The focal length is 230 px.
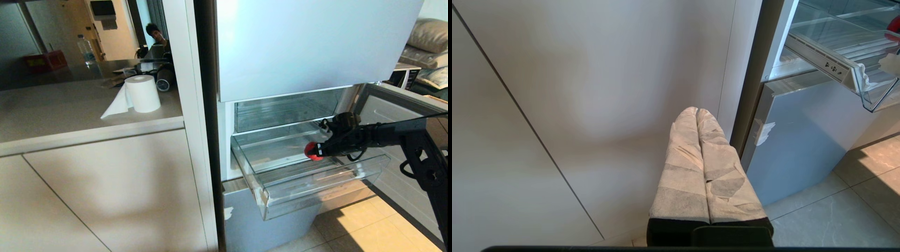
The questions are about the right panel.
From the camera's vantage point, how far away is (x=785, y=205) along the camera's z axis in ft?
3.953

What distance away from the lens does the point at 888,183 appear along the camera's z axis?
1.291 m

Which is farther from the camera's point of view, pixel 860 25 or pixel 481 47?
pixel 860 25

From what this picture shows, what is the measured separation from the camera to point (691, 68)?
20.59 inches

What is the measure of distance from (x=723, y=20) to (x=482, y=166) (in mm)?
595

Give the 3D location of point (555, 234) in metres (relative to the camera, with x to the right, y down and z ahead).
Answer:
(-0.415, 0.363, 0.776)

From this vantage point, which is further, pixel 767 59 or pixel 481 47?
pixel 767 59

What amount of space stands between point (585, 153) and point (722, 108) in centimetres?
39.2

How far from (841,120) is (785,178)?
1.083ft

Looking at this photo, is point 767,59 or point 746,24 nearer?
point 746,24

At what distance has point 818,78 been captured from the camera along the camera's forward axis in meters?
0.631

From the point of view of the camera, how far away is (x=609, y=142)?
22.71 inches

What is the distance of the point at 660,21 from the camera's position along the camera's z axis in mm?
422

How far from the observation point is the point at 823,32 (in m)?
0.625

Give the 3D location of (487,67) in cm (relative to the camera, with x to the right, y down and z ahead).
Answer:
(-30.2, -9.7, 36.2)

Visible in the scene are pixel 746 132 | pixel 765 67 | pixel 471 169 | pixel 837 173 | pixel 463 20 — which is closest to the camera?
pixel 463 20

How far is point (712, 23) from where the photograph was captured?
46.6cm

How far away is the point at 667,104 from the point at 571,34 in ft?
0.861

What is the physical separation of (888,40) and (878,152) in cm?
109.7

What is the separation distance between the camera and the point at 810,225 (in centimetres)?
113.2

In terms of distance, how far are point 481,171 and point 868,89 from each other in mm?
829

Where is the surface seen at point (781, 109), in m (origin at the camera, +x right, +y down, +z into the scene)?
(0.289, -0.051, 0.623)

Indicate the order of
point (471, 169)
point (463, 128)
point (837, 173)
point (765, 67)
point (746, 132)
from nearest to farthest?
point (463, 128) < point (471, 169) < point (765, 67) < point (746, 132) < point (837, 173)
